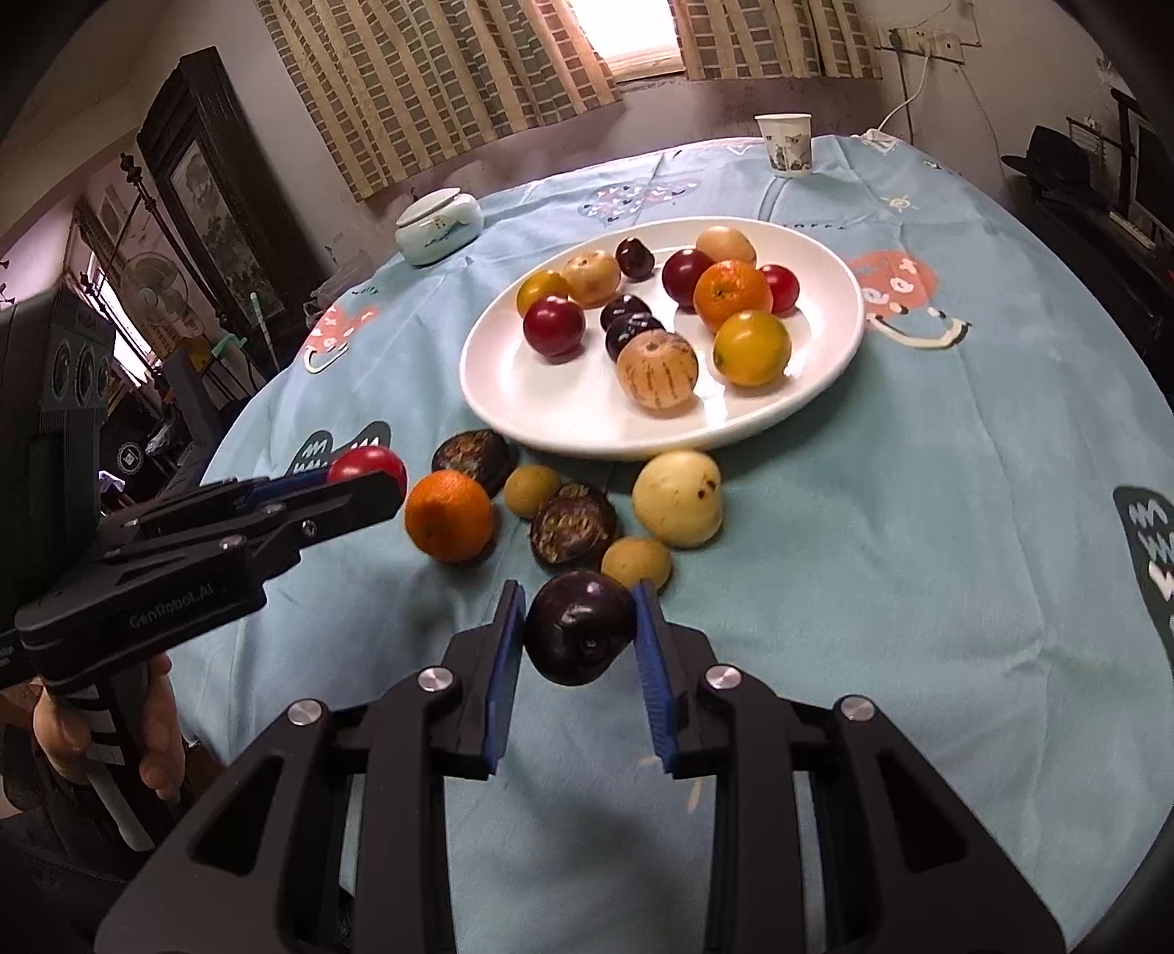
Would you mind estimating how wide the dark plum at (578, 637) is? Answer: Around 0.031 m, I'd say.
Where along the depth axis is the white plate at (558, 412), counting from the camera? Answer: The depth is 0.258 m.
